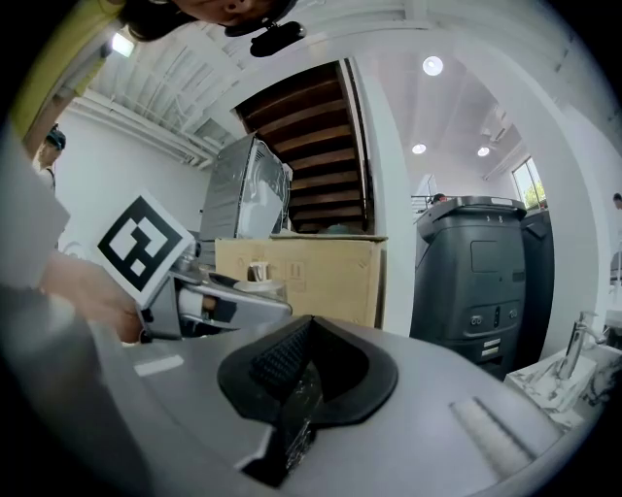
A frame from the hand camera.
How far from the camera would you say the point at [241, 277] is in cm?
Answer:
38.9
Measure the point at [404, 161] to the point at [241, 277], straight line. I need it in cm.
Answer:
70.0
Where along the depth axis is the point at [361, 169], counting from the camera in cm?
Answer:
156.7
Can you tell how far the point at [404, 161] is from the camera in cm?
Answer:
47.1
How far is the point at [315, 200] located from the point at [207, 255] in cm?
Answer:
157.1
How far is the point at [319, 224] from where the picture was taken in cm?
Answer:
249.2
